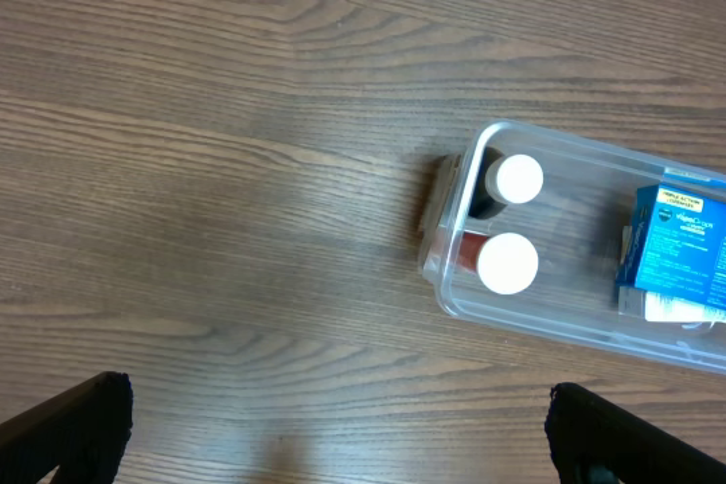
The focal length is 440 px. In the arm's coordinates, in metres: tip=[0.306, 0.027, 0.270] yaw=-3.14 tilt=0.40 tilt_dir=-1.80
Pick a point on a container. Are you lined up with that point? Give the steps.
Container: pixel (573, 221)
Going straight down, the gripper lands at: (304, 259)
Offset right in the picture: about 0.241 m
Offset up in the picture: about 0.036 m
Picture right, in the arm's axes = (cos(yaw), sin(yaw)) = (cos(-3.14), sin(-3.14)) = (-1.000, -0.002)
Picture up, in the arm's axes = (-sin(yaw), cos(yaw)) = (0.002, -1.000)
Move = offset right * picture right + offset up * picture up = 0.241 * (-1.000, -0.002) + 0.036 * (0.002, -1.000) = (-0.241, -0.036) m
Goal = tip + move = (0.306, 0.027) + (-0.241, -0.036) = (0.065, -0.009) m
Length of the move = sqrt((-0.241)^2 + (-0.036)^2) = 0.244 m
Lined up (within 0.02 m)? 0.244 >= 0.02, so no
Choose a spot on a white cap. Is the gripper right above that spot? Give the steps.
White cap: pixel (507, 260)
Going straight down, the gripper lands at: (304, 259)
Offset right in the picture: about 0.109 m
Offset up in the picture: about 0.015 m
Picture right, in the arm's axes = (cos(yaw), sin(yaw)) = (cos(-3.14), sin(-3.14)) = (-1.000, -0.002)
Picture up, in the arm's axes = (-sin(yaw), cos(yaw)) = (0.002, -1.000)
Move = offset right * picture right + offset up * picture up = 0.109 * (-1.000, -0.002) + 0.015 * (0.002, -1.000) = (-0.109, -0.015) m
Goal = tip + move = (0.306, 0.027) + (-0.109, -0.015) = (0.197, 0.012) m
Length of the move = sqrt((-0.109)^2 + (-0.015)^2) = 0.110 m
Lined up (within 0.02 m)? 0.110 >= 0.02, so no
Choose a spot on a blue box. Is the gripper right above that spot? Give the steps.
Blue box: pixel (695, 254)
Going straight down, the gripper lands at: (304, 259)
Offset right in the picture: about 0.296 m
Offset up in the picture: about 0.013 m
Picture right, in the arm's axes = (cos(yaw), sin(yaw)) = (cos(-3.14), sin(-3.14)) = (-1.000, -0.002)
Picture up, in the arm's axes = (-sin(yaw), cos(yaw)) = (0.002, -1.000)
Move = offset right * picture right + offset up * picture up = 0.296 * (-1.000, -0.002) + 0.013 * (0.002, -1.000) = (-0.296, -0.014) m
Goal = tip + move = (0.306, 0.027) + (-0.296, -0.014) = (0.010, 0.013) m
Length of the move = sqrt((-0.296)^2 + (-0.014)^2) = 0.296 m
Lined up (within 0.02 m)? 0.296 >= 0.02, so no
